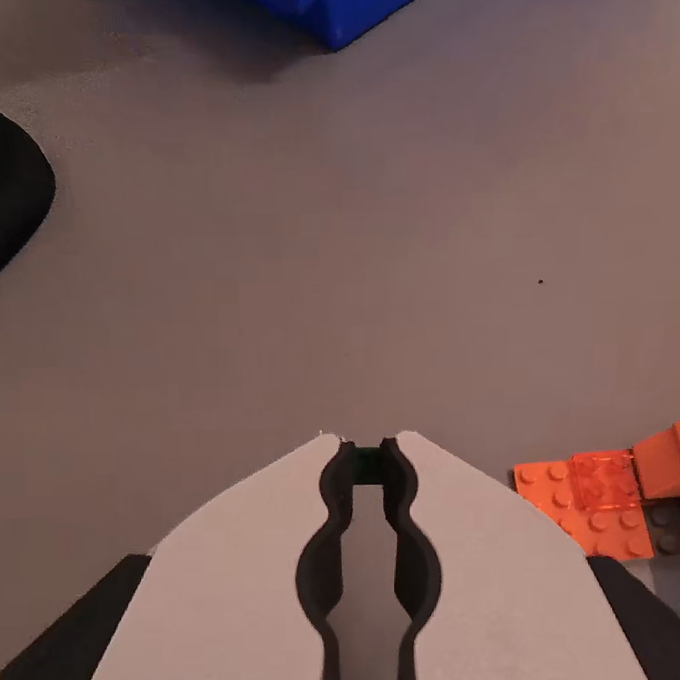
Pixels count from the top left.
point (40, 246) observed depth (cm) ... 27.7
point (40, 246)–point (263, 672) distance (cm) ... 23.9
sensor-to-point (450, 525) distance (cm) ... 9.7
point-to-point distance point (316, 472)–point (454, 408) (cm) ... 10.5
